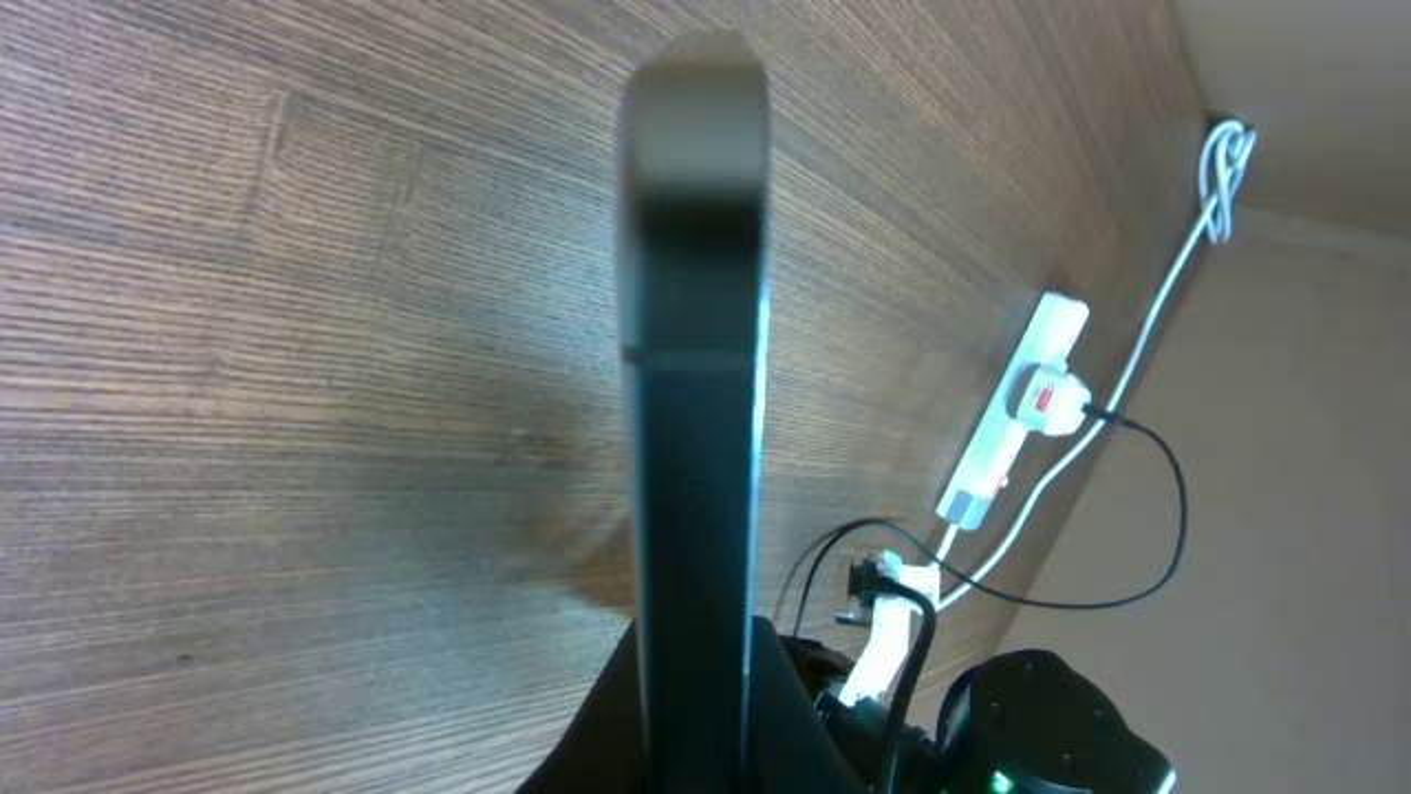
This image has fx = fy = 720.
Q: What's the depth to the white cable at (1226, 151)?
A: 67.7 centimeters
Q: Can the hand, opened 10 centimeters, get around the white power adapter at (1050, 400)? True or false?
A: True
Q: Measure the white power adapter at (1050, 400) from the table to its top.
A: 5.8 centimeters
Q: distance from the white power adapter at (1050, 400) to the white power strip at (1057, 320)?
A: 7.0 centimeters
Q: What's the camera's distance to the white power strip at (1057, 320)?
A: 56.7 centimeters
